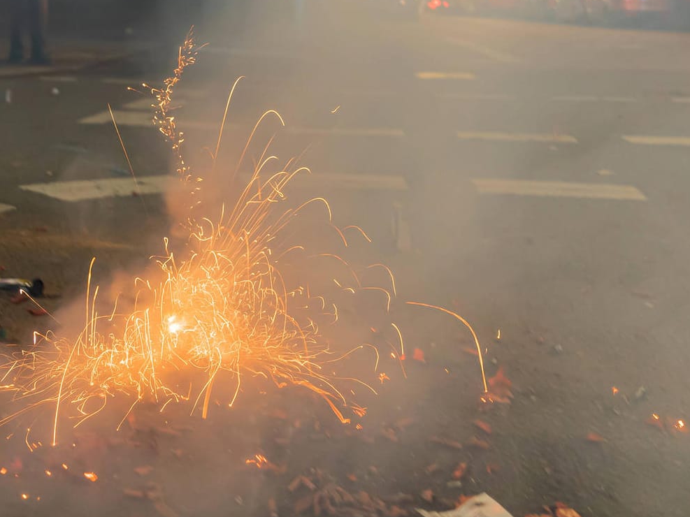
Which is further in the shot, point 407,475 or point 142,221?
point 142,221

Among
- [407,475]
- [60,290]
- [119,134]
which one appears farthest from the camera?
[119,134]

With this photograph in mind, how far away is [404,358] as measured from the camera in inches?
140

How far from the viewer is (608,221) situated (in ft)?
19.2

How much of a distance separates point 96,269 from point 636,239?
104 inches

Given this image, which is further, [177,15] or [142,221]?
[177,15]

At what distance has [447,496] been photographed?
104 inches

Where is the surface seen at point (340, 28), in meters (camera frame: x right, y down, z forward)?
(-0.11, -5.85, 27.85)

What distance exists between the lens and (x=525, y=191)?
21.6 feet

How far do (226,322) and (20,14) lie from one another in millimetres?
11069

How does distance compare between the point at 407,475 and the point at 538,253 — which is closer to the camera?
the point at 407,475

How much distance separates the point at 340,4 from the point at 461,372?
47531 millimetres

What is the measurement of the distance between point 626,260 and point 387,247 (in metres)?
1.07

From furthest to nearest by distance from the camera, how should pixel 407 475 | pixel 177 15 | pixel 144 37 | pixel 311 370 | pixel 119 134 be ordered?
pixel 177 15, pixel 144 37, pixel 119 134, pixel 311 370, pixel 407 475

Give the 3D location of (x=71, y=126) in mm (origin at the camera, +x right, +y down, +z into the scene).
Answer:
(-2157, -1042, 8517)

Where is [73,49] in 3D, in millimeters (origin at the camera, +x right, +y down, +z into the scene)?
(-3878, -2988, 15425)

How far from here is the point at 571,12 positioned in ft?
115

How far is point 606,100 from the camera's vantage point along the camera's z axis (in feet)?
37.2

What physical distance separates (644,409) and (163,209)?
10.3 feet

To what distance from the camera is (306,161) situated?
7.35 metres

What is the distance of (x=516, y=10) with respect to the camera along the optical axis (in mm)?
49609

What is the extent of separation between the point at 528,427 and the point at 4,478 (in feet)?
4.65

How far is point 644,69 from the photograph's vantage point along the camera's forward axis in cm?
1511
